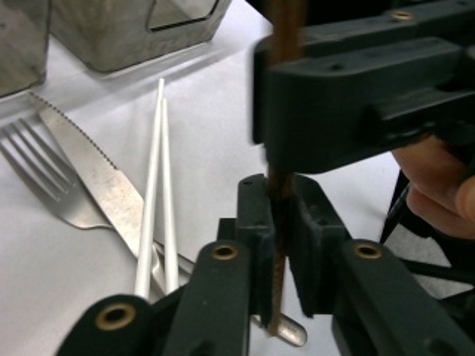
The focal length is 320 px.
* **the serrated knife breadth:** 17 millimetres.
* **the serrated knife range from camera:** 175 millimetres.
